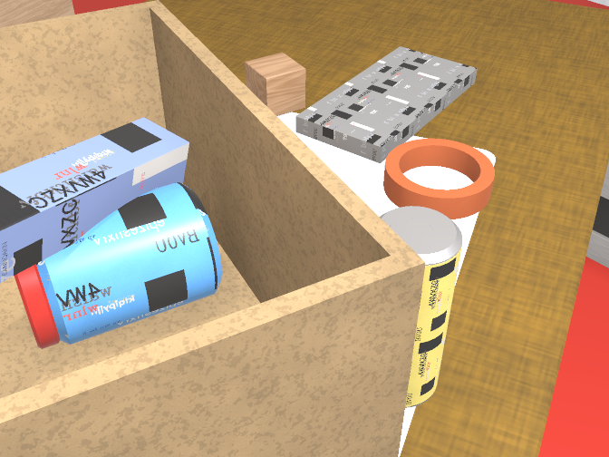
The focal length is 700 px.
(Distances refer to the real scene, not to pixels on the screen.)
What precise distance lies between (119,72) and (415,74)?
364mm

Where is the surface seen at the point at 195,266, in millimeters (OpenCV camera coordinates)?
(-76, 26, 494)

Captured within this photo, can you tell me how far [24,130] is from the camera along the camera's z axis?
0.587m

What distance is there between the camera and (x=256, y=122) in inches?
17.31

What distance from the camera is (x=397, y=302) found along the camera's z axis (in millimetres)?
336

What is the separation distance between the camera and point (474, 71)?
0.829m

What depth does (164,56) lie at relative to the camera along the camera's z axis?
1.913ft

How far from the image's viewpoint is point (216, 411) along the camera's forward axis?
315mm

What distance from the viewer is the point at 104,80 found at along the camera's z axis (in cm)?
59.6

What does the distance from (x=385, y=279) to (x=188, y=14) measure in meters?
0.794

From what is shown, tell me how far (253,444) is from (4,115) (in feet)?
1.220

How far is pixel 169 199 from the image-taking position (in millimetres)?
501

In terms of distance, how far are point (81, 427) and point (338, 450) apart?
15.7cm

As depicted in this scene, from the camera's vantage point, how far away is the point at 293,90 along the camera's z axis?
0.774m

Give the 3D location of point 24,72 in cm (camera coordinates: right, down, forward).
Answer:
(-22.2, -12.4, 56.1)

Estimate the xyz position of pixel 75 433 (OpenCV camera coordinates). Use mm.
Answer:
(-91, 81, 280)

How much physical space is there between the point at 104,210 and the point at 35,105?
159mm
